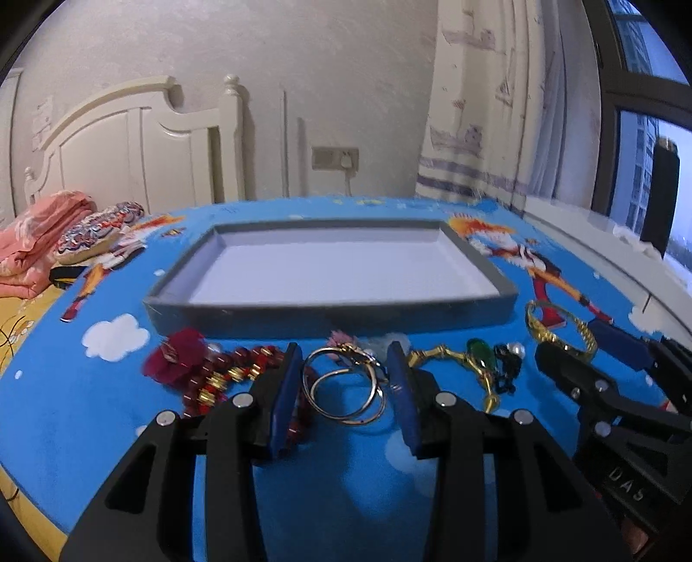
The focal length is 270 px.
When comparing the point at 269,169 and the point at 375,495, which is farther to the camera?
the point at 269,169

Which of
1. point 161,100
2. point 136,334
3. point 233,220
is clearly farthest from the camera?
point 161,100

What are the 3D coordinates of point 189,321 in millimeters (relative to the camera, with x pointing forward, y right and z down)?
(166, -111, 27)

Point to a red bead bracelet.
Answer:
(225, 381)

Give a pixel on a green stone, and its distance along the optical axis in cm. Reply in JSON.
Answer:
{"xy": [480, 356], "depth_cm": 15.9}

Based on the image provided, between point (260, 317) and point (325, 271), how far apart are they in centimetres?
10.9

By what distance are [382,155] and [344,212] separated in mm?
639

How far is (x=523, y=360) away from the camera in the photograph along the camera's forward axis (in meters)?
0.162

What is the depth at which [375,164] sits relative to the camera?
3.150 feet

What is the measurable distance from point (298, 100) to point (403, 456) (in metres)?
1.048

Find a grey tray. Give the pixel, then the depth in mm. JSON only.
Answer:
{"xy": [329, 311], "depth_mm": 169}

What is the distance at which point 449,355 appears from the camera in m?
0.165

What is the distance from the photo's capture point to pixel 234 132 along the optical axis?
0.775m

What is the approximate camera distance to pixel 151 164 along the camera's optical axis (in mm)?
784

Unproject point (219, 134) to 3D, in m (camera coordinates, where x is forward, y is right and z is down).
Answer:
(0.774, -0.450, -0.539)

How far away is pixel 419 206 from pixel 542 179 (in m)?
0.379

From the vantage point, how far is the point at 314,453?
0.112 m

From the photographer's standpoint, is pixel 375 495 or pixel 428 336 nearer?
pixel 375 495

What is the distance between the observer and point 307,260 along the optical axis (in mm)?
284

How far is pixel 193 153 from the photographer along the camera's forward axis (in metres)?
0.798
